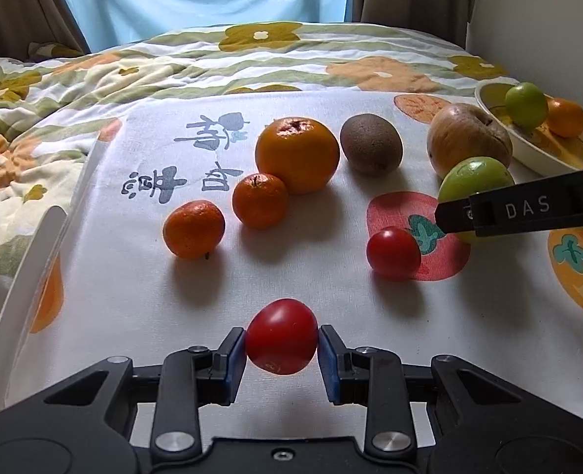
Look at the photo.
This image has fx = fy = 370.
From the viewpoint of this photo, the spot at pixel (238, 433) is 15.3 cm away.
Of the small red oval tomato at (281, 335) and the printed white tabletop cloth at (132, 295), the camera is farther from the printed white tabletop cloth.
The straight-line distance between the small red oval tomato at (281, 335) and the printed white tabletop cloth at (132, 295) is 11.5 cm.
The spot at pixel (390, 105) has a depth from the camera of 37.4 cm.
The camera sees the spot at pixel (35, 107) at a depth of 78.7 cm.
The z-distance from the camera to the spot at pixel (112, 316) is 19.2 cm.
The depth at the spot at pixel (255, 391) is 16.9 cm.
Along the camera's viewing axis, the spot at pixel (119, 102) is 80.8 cm out.
